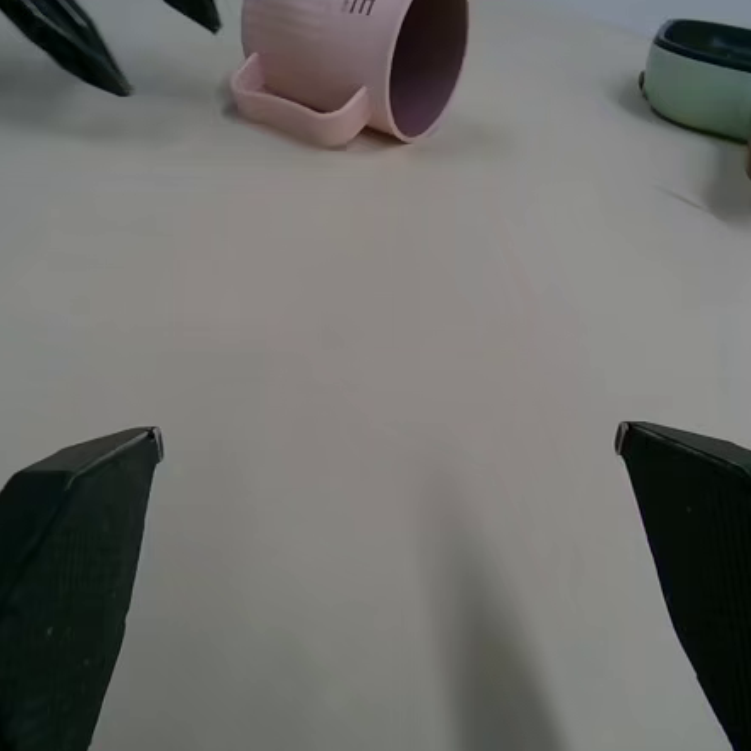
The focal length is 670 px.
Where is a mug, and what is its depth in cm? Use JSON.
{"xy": [342, 60], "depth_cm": 29.9}
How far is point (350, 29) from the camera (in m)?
0.29
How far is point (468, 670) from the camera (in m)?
0.13
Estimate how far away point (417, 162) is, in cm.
32.1
